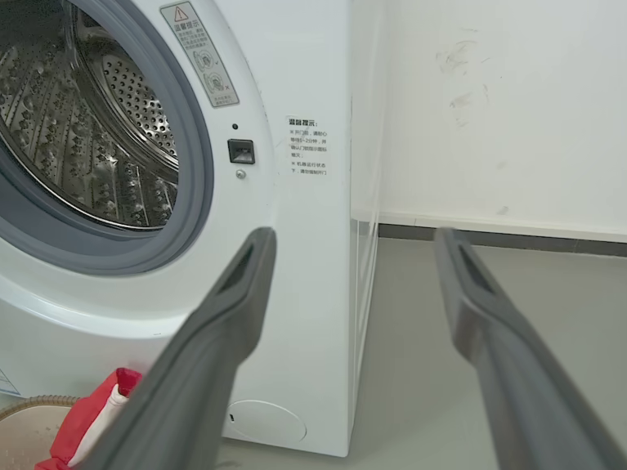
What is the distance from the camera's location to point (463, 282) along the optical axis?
0.301ft

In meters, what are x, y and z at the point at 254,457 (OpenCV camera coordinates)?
(-0.087, 0.332, 0.625)

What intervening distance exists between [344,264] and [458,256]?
11.22 inches

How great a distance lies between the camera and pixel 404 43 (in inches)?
31.40

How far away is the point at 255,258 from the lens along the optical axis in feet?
0.318

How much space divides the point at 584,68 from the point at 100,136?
0.895 meters

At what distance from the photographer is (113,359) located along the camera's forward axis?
1.832 feet

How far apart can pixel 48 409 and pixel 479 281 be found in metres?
0.635

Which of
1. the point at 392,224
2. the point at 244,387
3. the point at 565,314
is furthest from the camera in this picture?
the point at 392,224

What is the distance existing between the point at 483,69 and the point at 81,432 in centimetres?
89.5

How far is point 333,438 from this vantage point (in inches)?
22.21

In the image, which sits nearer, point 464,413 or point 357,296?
point 357,296

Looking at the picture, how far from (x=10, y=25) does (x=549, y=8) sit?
849 mm

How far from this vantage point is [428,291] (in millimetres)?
893

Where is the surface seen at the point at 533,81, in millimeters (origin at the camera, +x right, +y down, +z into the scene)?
(447, -314, 768)

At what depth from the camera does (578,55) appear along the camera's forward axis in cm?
71.6

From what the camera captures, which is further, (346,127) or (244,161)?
(244,161)

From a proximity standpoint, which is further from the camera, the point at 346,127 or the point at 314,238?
the point at 314,238

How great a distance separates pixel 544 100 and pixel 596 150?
0.166m

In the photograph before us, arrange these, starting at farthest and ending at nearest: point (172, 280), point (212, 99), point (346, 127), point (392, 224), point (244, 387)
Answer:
point (392, 224)
point (244, 387)
point (172, 280)
point (212, 99)
point (346, 127)

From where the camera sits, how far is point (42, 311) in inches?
21.33

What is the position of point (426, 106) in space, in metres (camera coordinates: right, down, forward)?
(0.248, -0.285, 0.860)

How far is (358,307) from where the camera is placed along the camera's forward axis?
50.1cm
